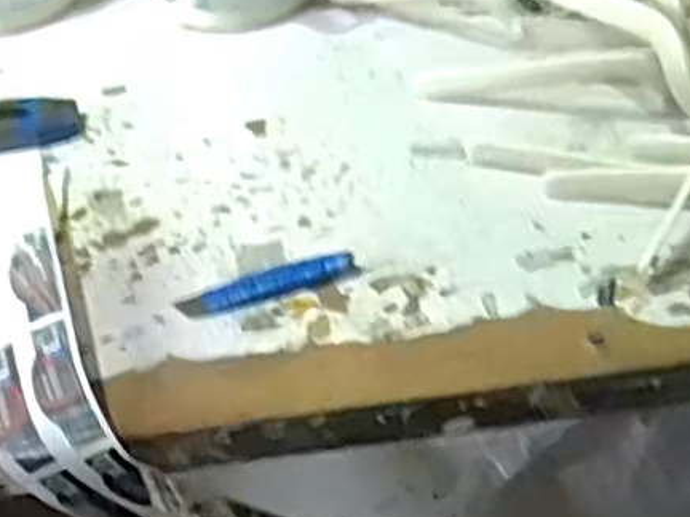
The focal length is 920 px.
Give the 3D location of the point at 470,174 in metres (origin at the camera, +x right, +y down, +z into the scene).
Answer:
(0.090, -0.060, 0.661)

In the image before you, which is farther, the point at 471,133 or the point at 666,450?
the point at 666,450

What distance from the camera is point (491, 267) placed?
0.594 metres

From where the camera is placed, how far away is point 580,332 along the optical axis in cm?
54.7

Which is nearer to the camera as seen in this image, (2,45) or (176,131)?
(176,131)

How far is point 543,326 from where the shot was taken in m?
0.552

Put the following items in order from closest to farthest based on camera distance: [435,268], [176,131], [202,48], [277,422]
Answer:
1. [277,422]
2. [435,268]
3. [176,131]
4. [202,48]

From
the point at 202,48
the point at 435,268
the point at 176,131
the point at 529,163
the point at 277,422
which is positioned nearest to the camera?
the point at 277,422

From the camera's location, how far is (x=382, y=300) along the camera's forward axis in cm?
57.9

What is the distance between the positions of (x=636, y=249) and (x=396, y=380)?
175 millimetres

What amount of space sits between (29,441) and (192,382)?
0.323 feet

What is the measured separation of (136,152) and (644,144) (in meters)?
0.379

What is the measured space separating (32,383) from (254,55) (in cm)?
38.9

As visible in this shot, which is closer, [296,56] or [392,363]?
[392,363]

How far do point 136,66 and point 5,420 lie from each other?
1.289ft

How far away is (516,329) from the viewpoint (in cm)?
55.4

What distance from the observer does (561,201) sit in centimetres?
62.5

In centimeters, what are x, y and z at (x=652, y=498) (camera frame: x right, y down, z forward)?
(26.2, 20.5, 79.0)

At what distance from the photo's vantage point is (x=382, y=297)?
581mm

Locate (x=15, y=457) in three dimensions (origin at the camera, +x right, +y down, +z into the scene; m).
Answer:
(-0.191, 0.115, 0.531)

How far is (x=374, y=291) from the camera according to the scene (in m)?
0.584

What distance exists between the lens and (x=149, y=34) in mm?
870

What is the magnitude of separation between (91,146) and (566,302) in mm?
389
